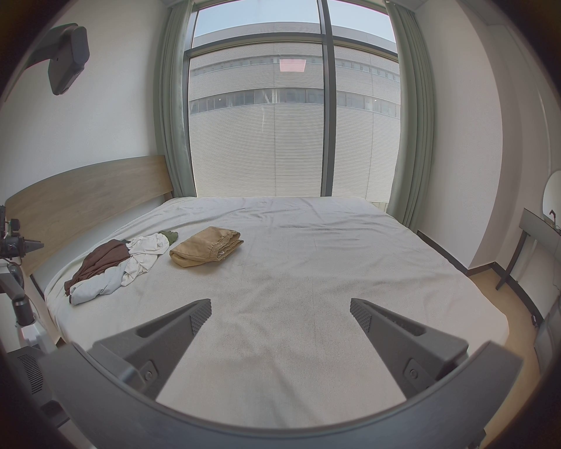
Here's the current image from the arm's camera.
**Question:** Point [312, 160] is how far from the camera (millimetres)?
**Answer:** It's about 1409 millimetres away.

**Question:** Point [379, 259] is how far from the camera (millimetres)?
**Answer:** It's about 517 millimetres away.

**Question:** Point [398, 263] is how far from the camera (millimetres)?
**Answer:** It's about 485 millimetres away.

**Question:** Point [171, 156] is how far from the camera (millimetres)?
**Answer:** It's about 1223 millimetres away.

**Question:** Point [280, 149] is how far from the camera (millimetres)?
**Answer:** It's about 1373 millimetres away.

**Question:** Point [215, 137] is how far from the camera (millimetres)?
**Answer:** It's about 1329 millimetres away.

